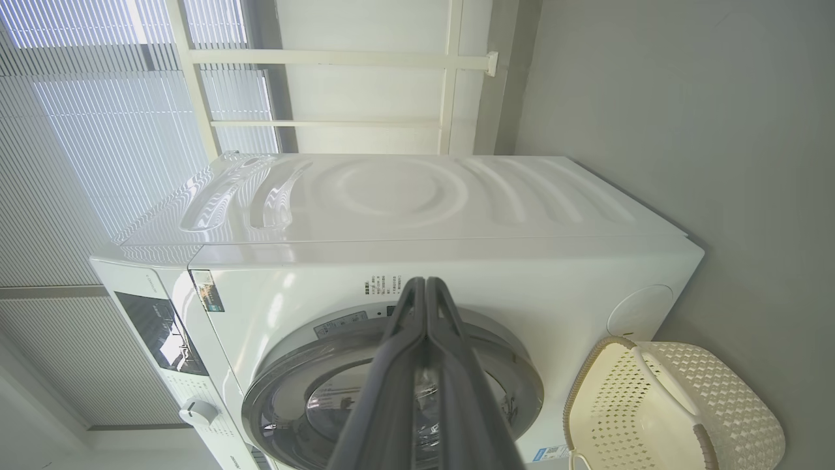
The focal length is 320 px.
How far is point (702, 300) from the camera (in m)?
0.476
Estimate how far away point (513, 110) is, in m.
1.071
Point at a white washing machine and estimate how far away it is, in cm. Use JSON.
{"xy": [256, 273], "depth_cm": 38.8}
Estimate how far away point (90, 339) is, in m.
1.681
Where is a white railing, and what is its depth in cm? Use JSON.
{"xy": [447, 61], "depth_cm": 111.0}
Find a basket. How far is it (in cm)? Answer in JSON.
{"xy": [633, 418], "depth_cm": 57.8}
